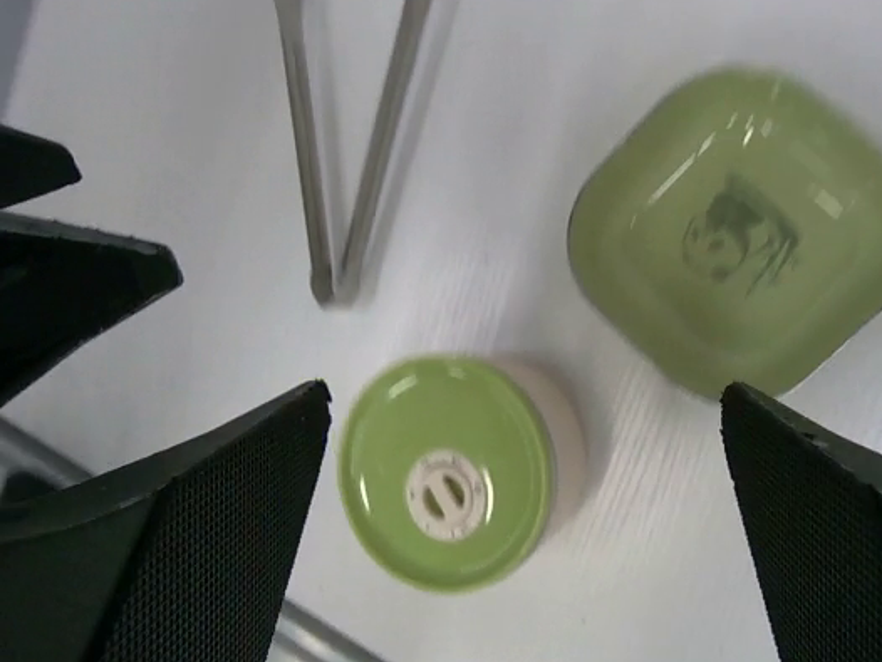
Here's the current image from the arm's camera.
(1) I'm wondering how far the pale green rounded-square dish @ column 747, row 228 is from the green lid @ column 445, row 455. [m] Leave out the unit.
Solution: 0.197
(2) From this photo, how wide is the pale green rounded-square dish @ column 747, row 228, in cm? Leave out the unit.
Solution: 15.4
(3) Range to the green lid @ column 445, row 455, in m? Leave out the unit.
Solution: 0.319
